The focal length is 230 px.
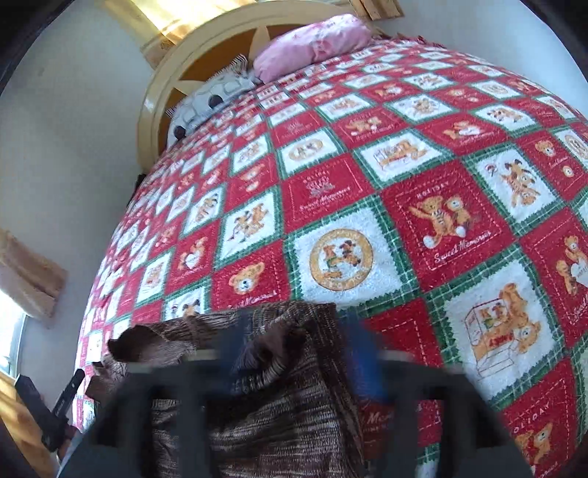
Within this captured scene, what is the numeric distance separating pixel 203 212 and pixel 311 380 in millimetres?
298

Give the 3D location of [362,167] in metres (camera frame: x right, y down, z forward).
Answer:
(0.069, -0.089, 0.217)

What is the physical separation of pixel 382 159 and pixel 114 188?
6.991ft

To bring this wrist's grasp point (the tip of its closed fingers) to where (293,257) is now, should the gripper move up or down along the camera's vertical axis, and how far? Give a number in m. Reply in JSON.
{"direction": "up", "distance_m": 0.033}

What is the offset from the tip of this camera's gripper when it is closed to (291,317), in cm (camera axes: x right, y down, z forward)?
(-0.5, 0.3, 0.6)

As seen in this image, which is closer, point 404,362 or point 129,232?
point 404,362

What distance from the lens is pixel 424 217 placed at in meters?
0.156

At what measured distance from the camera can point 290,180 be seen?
0.264m

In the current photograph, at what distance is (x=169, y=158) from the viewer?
2.815ft

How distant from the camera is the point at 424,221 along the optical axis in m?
0.154

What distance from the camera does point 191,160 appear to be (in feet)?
1.850

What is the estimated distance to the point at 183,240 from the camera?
0.315 m

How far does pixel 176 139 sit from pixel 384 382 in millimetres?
1332

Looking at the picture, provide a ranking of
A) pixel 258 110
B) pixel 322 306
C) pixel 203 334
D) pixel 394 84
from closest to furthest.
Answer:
pixel 322 306, pixel 203 334, pixel 394 84, pixel 258 110

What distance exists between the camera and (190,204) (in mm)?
390

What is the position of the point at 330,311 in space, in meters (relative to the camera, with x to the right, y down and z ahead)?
(0.021, 0.036, 0.136)

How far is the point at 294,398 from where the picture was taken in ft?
0.375

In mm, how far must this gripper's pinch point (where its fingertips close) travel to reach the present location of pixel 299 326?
9

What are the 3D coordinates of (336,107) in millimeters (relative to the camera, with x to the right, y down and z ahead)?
(67, -250, 327)

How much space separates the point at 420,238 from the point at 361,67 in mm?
565

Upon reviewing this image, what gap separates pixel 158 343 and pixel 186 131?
3.760 ft

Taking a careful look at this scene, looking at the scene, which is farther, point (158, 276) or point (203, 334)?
point (158, 276)

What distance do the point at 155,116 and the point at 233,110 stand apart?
0.863 m

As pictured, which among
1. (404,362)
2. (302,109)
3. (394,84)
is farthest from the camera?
(302,109)

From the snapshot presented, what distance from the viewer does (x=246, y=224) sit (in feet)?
0.846

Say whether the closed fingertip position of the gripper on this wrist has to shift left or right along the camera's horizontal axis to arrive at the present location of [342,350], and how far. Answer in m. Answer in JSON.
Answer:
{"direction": "right", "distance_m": 0.026}

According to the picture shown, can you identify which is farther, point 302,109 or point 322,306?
point 302,109
